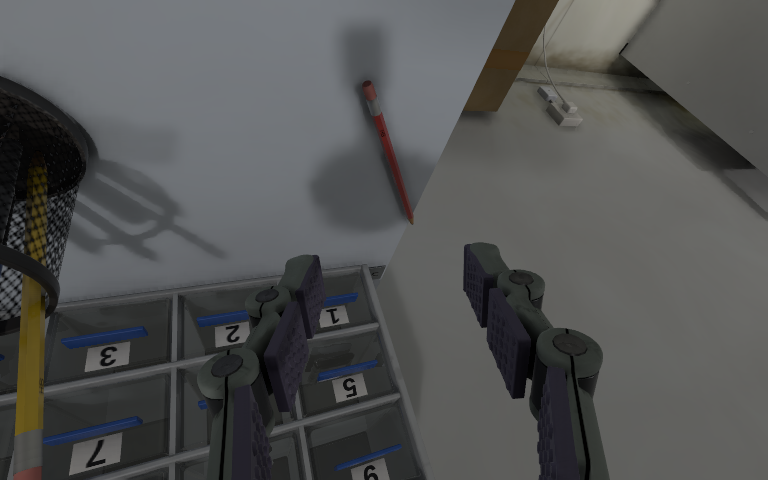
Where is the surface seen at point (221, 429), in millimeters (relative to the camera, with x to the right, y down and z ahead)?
(-35, 41, 76)

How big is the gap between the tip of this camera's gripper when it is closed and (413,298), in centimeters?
49.0

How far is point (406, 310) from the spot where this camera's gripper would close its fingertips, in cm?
47.5

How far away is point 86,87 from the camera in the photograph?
0.596ft

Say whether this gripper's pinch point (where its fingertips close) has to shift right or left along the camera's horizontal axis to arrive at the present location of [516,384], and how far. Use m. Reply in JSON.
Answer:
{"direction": "right", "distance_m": 0.033}

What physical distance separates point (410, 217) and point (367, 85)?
157mm

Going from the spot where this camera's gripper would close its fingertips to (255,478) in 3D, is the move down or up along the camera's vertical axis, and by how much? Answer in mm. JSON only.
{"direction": "down", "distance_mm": 27}

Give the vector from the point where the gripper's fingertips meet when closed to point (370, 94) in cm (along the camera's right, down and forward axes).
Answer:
(-1.2, -11.3, 8.7)

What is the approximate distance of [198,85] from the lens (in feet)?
0.65

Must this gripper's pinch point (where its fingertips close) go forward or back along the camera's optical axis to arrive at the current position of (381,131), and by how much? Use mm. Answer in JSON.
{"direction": "forward", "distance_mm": 115}

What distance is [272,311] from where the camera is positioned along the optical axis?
0.11 m

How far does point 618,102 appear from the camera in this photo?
1.39m

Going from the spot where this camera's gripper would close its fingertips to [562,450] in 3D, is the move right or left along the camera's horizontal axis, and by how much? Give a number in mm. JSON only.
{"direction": "right", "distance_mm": 29}

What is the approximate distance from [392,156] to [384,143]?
0.02 metres

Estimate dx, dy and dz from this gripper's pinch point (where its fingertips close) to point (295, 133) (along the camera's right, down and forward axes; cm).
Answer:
(-6.4, -9.3, 10.3)

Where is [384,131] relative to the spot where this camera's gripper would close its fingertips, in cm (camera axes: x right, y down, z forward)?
(-0.3, -9.8, 11.5)

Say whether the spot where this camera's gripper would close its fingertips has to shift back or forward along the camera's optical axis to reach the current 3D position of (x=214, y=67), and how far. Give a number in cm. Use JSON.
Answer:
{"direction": "forward", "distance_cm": 5.3}

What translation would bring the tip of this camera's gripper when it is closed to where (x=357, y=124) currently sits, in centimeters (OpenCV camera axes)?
(-2.3, -10.2, 11.2)

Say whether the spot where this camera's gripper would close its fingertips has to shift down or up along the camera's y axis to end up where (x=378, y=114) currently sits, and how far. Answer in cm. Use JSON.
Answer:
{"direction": "up", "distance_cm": 10.5}
